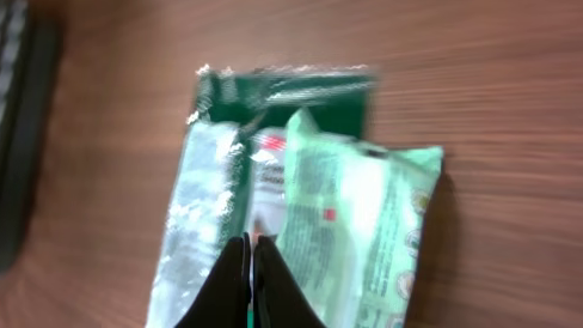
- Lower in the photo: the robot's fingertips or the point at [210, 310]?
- the point at [210, 310]
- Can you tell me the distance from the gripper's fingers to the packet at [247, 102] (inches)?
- 7.3 inches
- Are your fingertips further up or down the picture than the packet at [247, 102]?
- down
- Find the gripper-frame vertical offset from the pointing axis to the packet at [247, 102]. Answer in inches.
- 1.5 inches down
